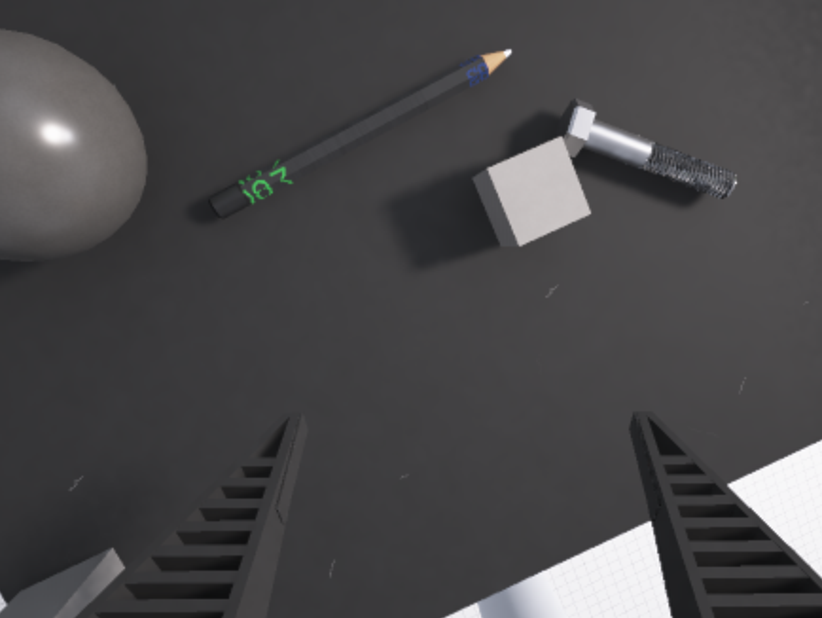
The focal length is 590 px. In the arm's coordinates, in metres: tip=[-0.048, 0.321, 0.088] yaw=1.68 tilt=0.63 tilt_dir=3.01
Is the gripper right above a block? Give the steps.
Block: at (531, 194)
Spot straight below the gripper: (423, 344)
Gap right in the picture ≈ 0.037 m
Gap up in the picture ≈ 0.058 m
Picture right, in the arm's axes = (cos(yaw), sin(yaw)) = (cos(1.68), sin(1.68)) = (-0.109, 0.994)
Picture up, in the arm's axes = (-sin(yaw), cos(yaw)) = (-0.994, -0.109)
Move = gap right * picture right + gap up * picture up = 0.037 * (-0.109, 0.994) + 0.058 * (-0.994, -0.109) = (-0.062, 0.030) m
New position = tip + move = (-0.048, 0.321) + (-0.062, 0.030) = (-0.110, 0.351) m
Distance to move = sqrt((-0.062)^2 + 0.030^2) = 0.069 m
Lined up (within 0.02 m)? 0.069 >= 0.02, so no
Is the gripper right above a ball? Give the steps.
Ball: at (36, 148)
Spot straight below the gripper: (423, 344)
Gap right in the picture ≈ -0.108 m
Gap up in the picture ≈ 0.065 m
Picture right, in the arm's axes = (cos(yaw), sin(yaw)) = (cos(1.68), sin(1.68)) = (-0.109, 0.994)
Picture up, in the arm's axes = (-sin(yaw), cos(yaw)) = (-0.994, -0.109)
Move = gap right * picture right + gap up * picture up = -0.108 * (-0.109, 0.994) + 0.065 * (-0.994, -0.109) = (-0.053, -0.114) m
New position = tip + move = (-0.048, 0.321) + (-0.053, -0.114) = (-0.101, 0.207) m
Distance to move = sqrt((-0.053)^2 + (-0.114)^2) = 0.126 m
Lined up (within 0.02 m)? 0.126 >= 0.02, so no
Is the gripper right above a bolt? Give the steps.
Bolt: at (639, 152)
Spot straight below the gripper: (423, 344)
Gap right in the picture ≈ 0.085 m
Gap up in the picture ≈ 0.077 m
Picture right, in the arm's axes = (cos(yaw), sin(yaw)) = (cos(1.68), sin(1.68)) = (-0.109, 0.994)
Picture up, in the arm's axes = (-sin(yaw), cos(yaw)) = (-0.994, -0.109)
Move = gap right * picture right + gap up * picture up = 0.085 * (-0.109, 0.994) + 0.077 * (-0.994, -0.109) = (-0.086, 0.076) m
New position = tip + move = (-0.048, 0.321) + (-0.086, 0.076) = (-0.134, 0.397) m
Distance to move = sqrt((-0.086)^2 + 0.076^2) = 0.115 m
Lined up (within 0.02 m)? 0.115 >= 0.02, so no
